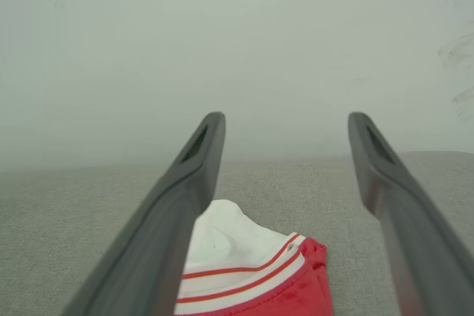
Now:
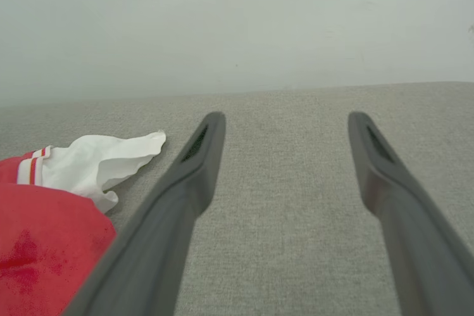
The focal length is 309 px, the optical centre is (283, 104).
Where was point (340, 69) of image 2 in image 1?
[338, 135]
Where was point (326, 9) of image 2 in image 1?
[324, 84]
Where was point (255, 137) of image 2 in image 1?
[262, 206]
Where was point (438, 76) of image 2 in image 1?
[428, 142]
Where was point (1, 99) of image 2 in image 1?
[27, 159]
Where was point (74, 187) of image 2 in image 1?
hidden
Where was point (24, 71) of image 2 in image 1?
[52, 135]
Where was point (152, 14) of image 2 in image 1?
[172, 87]
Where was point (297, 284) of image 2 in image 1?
out of view
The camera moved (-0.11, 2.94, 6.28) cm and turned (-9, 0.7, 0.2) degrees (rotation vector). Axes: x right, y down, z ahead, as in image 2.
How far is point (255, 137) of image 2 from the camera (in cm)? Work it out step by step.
In image 1: (262, 206)
Lens distortion: small
Corrected for the turn = (262, 206) rotated by (9, -0.7, -0.2) degrees = (259, 155)
Parallax in y = 155 − 137 = 18 px
Pixels from centre = 155 − 104 = 51 px
Depth = (focal length × move down − pixels from centre × move ahead) / parallax = (309 × 2.94 − 51 × 6.28) / 18 = (908.46 − 320.28) / 18 = 588.18 / 18 = 32.7 cm
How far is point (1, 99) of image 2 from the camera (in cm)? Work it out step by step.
In image 1: (27, 159)
Lens distortion: too large to triangulate
Depth ≈ 61.9 cm
